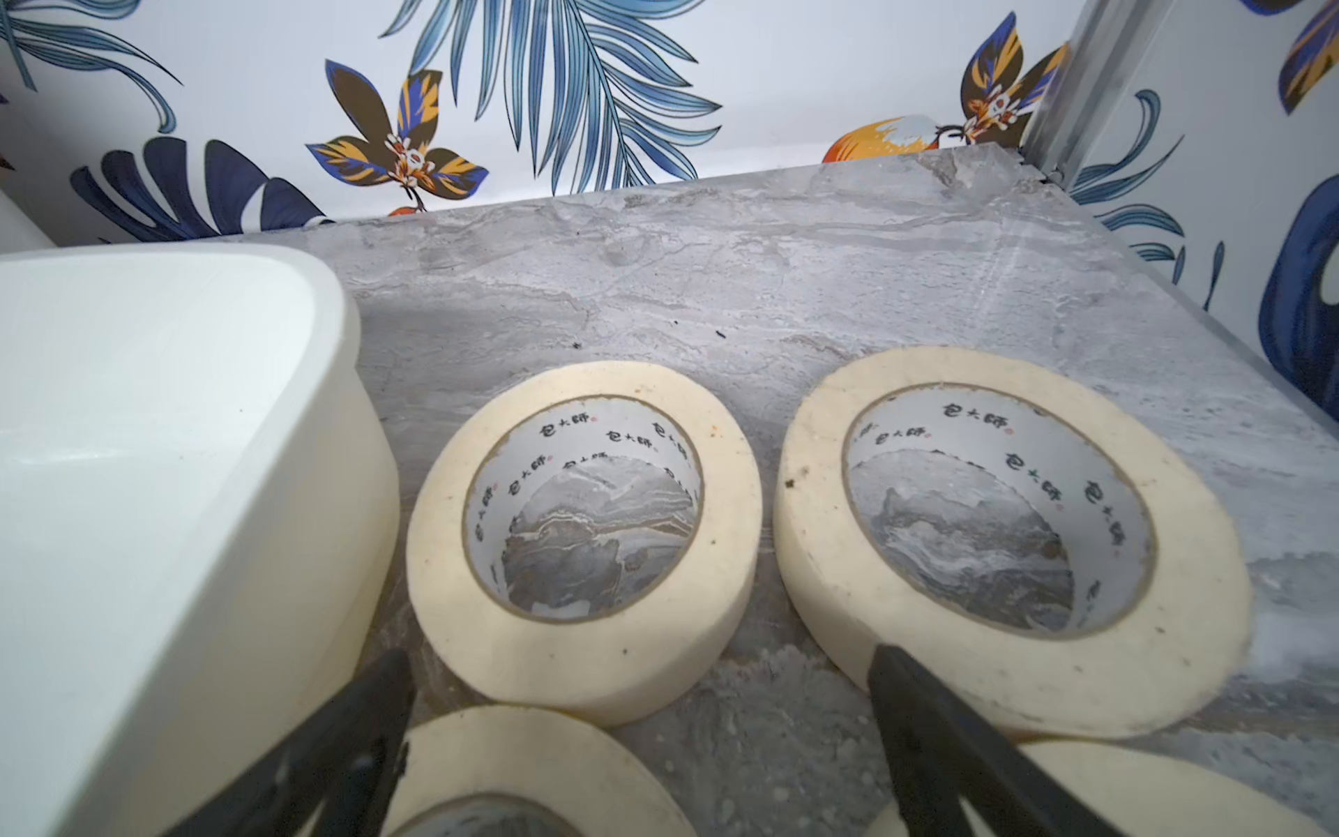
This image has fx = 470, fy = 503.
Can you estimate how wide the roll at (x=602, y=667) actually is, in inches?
4

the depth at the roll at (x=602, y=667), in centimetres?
12

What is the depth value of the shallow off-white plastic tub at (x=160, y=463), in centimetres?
23

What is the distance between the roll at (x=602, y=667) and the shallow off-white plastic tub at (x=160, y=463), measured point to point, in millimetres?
257

